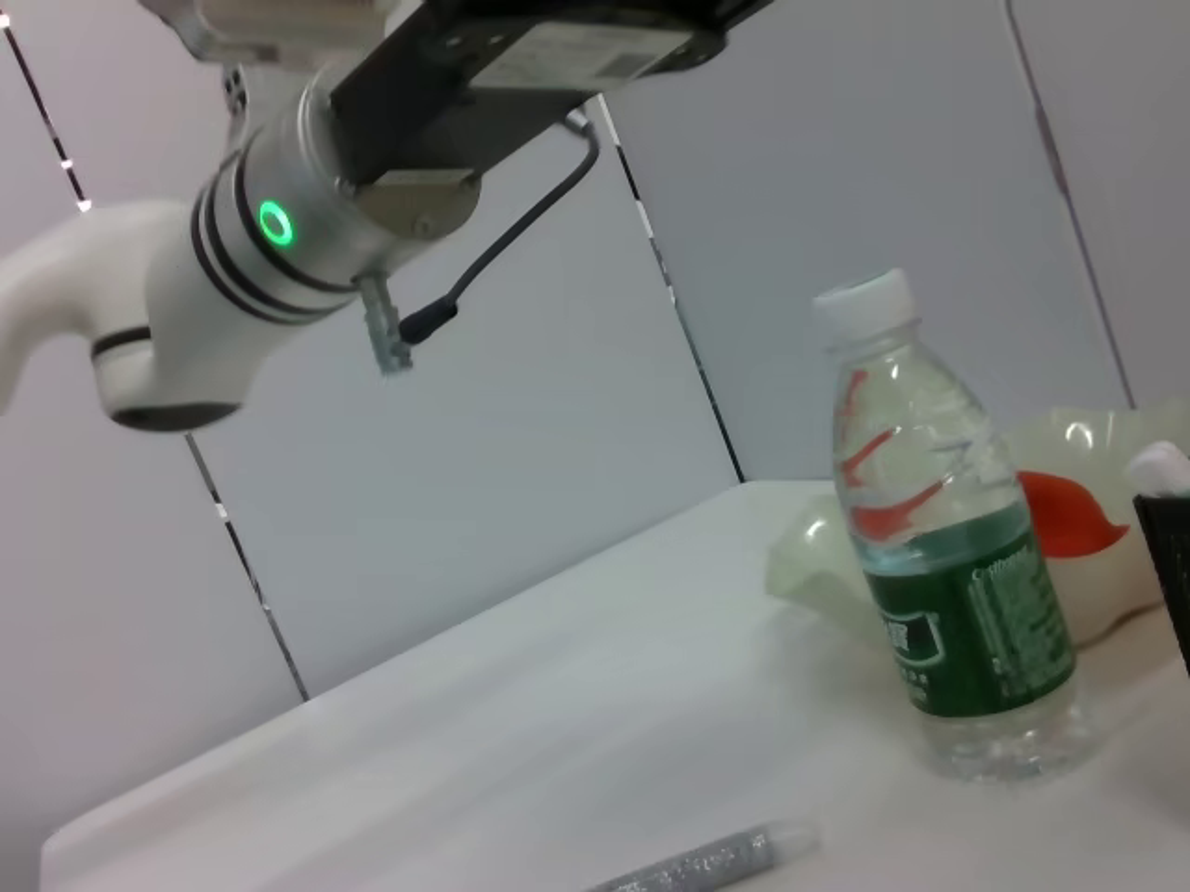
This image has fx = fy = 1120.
Estimate how far from the lens the pen holder at (1163, 515) is. (Unit: m)
Answer: 0.284 metres
Would you mind estimating how wide the bottle at (932, 497) is (m)?
Answer: 0.058 metres
How long is the bottle at (932, 497) (m)?
Answer: 0.176 metres
What's the camera's distance to the bottle at (932, 497) (m)?
Answer: 0.369 metres
What is the true 3D distance from the pen holder at (1163, 515) to the bottle at (932, 497) (m)?
Answer: 0.091 metres
